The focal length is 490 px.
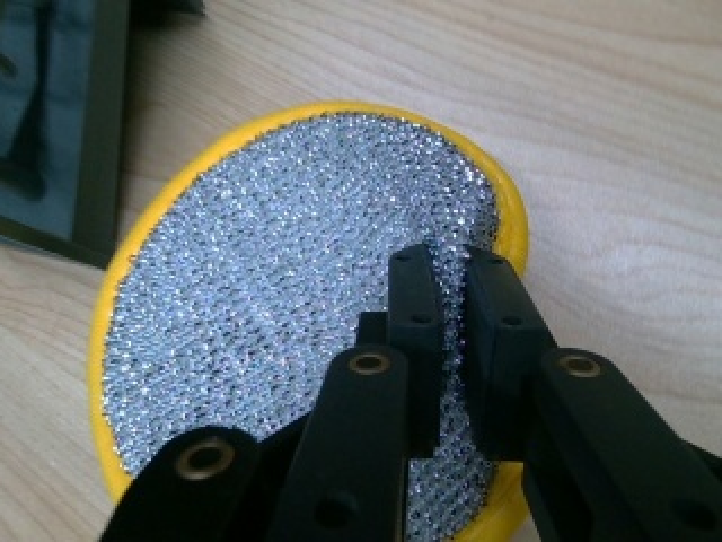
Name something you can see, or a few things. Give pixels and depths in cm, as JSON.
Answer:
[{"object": "basket", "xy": [30, 136], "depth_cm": 14.6}]

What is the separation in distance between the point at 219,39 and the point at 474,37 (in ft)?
0.283

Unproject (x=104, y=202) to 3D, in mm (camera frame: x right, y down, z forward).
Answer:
(-77, -21, 155)

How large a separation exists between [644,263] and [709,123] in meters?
0.045

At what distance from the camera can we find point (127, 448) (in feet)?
0.330

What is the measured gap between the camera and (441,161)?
11.0 centimetres

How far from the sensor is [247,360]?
0.101 m

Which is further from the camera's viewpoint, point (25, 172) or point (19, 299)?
point (19, 299)

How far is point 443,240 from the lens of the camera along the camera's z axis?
0.104m

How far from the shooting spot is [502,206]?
0.112 m

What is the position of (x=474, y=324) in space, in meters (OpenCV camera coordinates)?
(0.021, 0.009, 0.086)

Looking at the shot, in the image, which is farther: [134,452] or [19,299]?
[19,299]

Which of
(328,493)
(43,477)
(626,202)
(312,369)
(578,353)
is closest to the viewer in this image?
(328,493)

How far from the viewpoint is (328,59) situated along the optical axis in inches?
6.30

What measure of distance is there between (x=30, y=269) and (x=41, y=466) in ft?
0.200

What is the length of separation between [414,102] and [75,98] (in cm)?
9.6

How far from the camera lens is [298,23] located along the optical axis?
0.542 feet

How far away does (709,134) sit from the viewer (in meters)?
0.128
